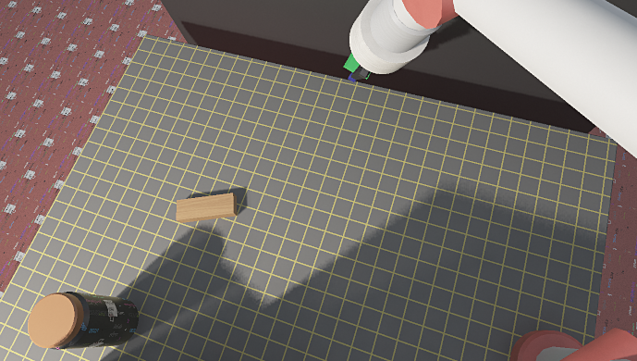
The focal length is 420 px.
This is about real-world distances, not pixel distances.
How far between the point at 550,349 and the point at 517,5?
399mm

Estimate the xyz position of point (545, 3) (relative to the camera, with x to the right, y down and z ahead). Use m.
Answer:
(0.122, -0.096, 0.225)

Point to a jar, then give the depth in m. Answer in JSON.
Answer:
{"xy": [81, 321], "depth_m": 0.470}

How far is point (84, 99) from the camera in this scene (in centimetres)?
188.1

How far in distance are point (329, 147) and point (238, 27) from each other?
1.060ft

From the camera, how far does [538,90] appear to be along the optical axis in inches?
26.41

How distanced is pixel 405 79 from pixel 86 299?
1.965ft

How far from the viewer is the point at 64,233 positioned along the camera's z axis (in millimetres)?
642

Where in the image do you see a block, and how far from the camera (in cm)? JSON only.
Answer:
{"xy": [206, 207], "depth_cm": 61.1}

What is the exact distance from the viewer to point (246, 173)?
2.100 feet

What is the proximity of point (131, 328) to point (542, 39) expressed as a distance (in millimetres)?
570

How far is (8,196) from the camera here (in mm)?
1761

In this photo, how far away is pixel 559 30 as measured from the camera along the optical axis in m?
0.22

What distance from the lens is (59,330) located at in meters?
0.46

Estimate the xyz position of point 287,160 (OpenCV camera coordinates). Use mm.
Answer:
(-48, -31, 639)

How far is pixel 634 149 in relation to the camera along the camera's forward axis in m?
0.20
